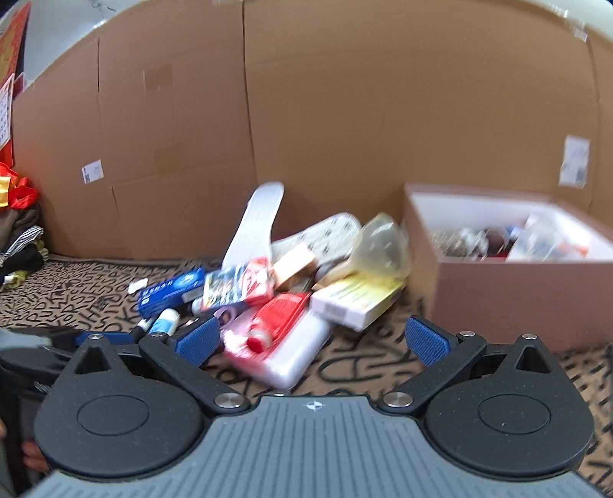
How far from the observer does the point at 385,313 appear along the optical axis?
13.47 inches

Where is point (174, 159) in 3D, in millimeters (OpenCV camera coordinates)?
(-258, -162, 464)

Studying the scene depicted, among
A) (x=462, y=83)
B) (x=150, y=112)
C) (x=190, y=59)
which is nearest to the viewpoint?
(x=462, y=83)

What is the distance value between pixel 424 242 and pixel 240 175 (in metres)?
0.33

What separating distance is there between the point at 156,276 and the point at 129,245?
144 mm

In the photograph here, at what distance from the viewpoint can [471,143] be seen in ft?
1.27

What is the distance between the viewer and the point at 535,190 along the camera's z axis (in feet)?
1.29

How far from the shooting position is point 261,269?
13.45 inches

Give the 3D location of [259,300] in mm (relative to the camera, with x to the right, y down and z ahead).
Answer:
(-63, 58, 315)

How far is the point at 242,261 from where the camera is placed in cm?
37.8

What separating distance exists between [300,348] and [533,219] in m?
0.43

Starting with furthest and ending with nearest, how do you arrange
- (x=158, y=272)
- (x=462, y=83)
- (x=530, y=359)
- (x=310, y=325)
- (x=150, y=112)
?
(x=158, y=272) → (x=150, y=112) → (x=462, y=83) → (x=310, y=325) → (x=530, y=359)

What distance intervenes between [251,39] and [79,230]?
2.035ft

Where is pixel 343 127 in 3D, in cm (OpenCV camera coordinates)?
(4.4, -18.4, 41.0)

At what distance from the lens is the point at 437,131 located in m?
0.39

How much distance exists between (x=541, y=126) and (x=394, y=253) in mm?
364

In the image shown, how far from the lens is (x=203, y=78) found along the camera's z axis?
1.312ft

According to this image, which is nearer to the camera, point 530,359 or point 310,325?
point 530,359

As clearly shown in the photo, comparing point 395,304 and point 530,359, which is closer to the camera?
point 530,359

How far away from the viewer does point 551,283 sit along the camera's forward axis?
18.9 cm

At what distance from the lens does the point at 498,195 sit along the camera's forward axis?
0.41 m

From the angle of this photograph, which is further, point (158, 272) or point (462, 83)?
point (158, 272)

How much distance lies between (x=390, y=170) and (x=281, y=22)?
0.30m
